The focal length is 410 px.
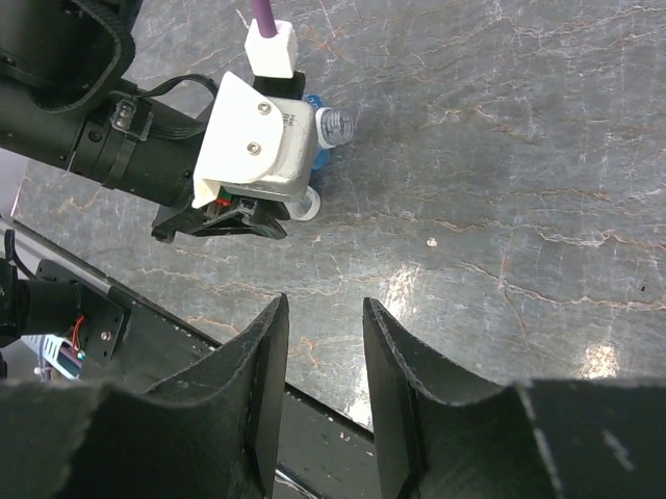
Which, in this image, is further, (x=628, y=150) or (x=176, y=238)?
(x=176, y=238)

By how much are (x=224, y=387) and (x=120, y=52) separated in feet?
0.56

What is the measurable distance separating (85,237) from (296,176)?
0.46m

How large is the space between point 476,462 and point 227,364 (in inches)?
2.20

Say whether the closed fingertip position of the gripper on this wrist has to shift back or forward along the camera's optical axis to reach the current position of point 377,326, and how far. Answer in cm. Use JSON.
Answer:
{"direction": "back", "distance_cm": 3.8}

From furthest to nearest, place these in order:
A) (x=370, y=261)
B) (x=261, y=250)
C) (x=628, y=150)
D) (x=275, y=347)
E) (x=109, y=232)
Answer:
(x=109, y=232)
(x=261, y=250)
(x=370, y=261)
(x=628, y=150)
(x=275, y=347)

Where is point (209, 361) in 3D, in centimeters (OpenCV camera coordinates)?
(-2.7, 2.4, 8.9)

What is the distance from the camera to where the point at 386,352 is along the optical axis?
0.09 meters

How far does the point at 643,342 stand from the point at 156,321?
16.45 inches

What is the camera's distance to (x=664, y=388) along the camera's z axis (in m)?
0.03

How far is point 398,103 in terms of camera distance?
33.4 cm

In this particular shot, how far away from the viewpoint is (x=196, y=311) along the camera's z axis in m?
0.41

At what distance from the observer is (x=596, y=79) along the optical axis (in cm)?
26.7

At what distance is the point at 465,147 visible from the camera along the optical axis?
0.30 m

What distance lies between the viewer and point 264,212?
0.24 m

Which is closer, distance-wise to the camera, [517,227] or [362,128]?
[517,227]

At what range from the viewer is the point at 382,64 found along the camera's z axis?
13.62 inches

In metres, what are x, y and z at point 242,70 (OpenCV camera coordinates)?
(-0.092, -0.189, 0.424)

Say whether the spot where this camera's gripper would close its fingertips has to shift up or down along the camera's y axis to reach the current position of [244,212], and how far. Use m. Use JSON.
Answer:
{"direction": "up", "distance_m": 0.042}

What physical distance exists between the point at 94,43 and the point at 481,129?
0.25 m

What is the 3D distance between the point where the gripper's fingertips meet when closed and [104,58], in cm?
15.4

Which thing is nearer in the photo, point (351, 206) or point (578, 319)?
point (578, 319)

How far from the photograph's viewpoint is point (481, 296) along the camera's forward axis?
0.28 meters

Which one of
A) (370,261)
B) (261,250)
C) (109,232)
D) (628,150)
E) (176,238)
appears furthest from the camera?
(109,232)

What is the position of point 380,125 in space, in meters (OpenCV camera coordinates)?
(0.041, -0.104, 0.339)

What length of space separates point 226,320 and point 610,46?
370 mm

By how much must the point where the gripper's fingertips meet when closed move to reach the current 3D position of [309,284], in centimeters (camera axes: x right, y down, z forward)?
(-1.6, 0.8, 20.0)
